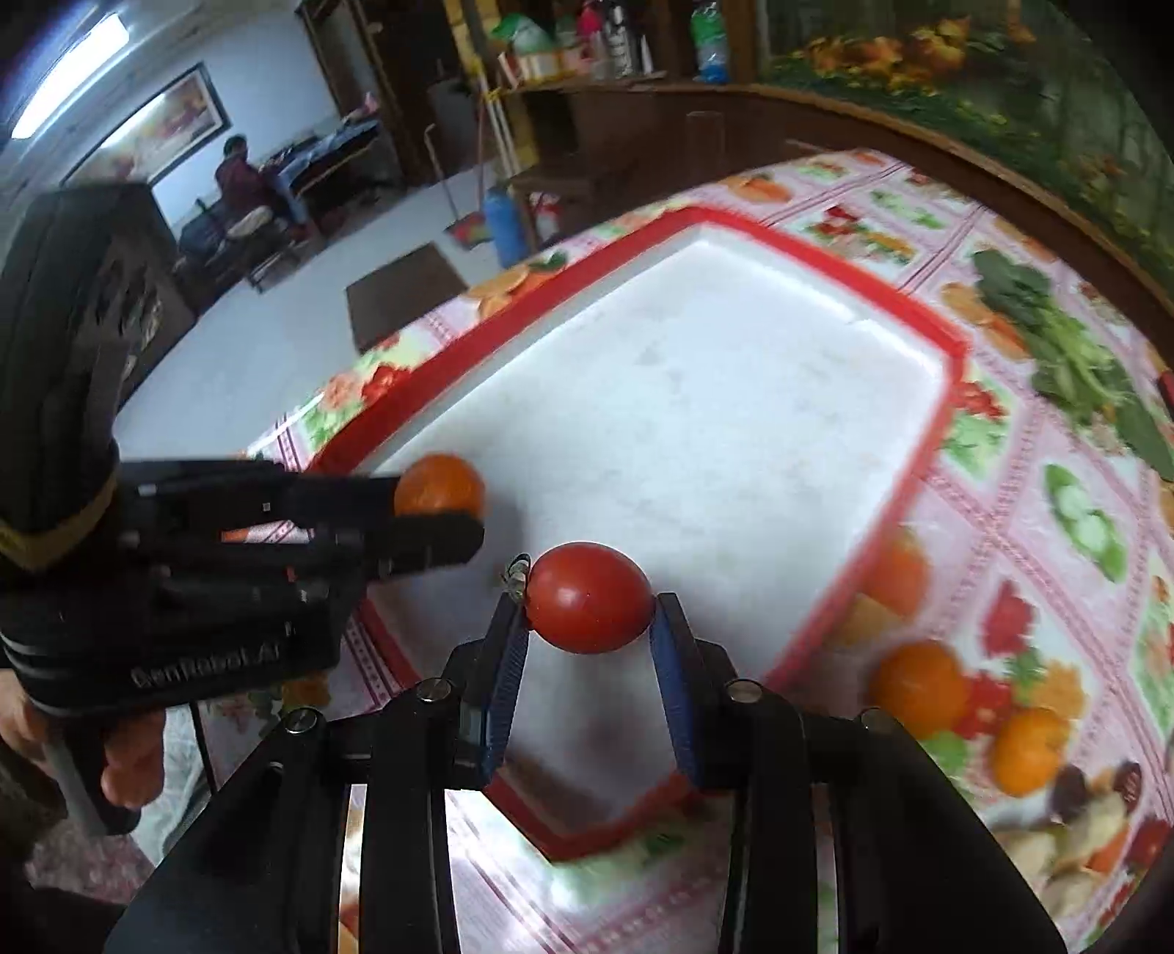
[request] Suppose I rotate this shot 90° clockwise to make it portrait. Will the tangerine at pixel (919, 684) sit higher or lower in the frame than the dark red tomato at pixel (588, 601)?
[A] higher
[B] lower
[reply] [B] lower
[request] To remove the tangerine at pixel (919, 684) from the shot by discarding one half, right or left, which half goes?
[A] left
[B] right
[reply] [B] right
